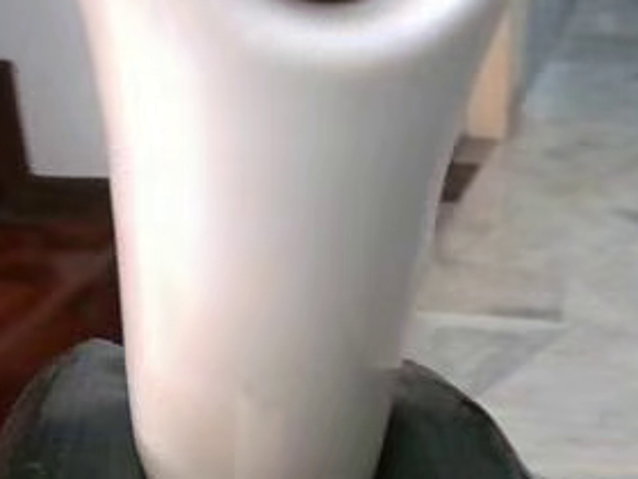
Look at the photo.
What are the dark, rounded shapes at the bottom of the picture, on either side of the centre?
They appear to be the dark fingers or jaws of the gripper.
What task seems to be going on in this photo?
A gripper seems to be reaching for or holding a smooth white object.
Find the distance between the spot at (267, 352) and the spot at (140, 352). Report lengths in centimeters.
1.0 cm
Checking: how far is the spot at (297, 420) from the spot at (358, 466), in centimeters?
1.1 cm
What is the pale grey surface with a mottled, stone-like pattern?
Apparently a stone or tile floor
